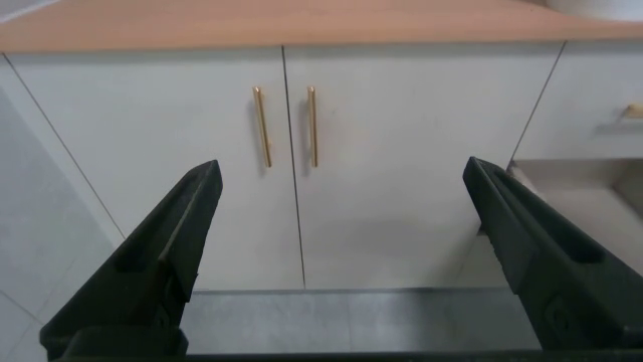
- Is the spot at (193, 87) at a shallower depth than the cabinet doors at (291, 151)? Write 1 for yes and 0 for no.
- 1
